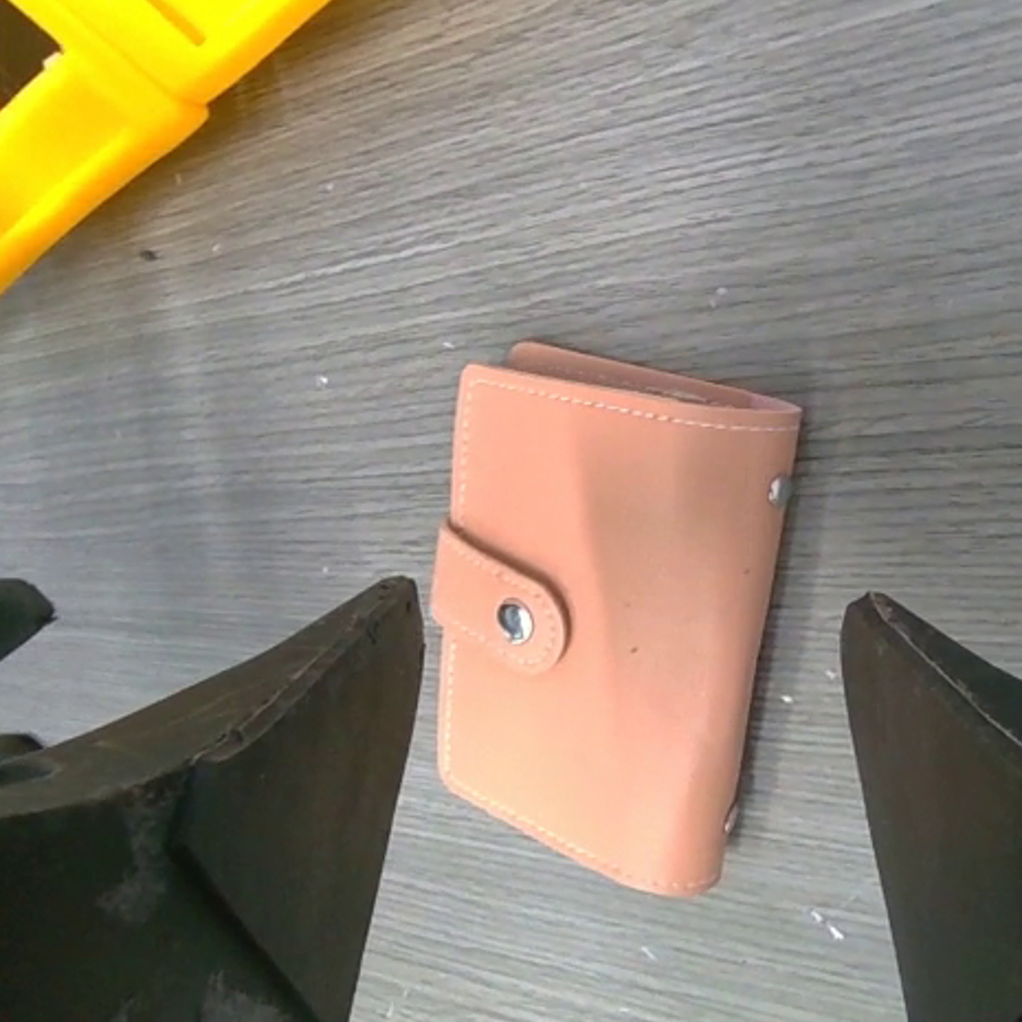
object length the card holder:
4.2 inches
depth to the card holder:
7.5 inches
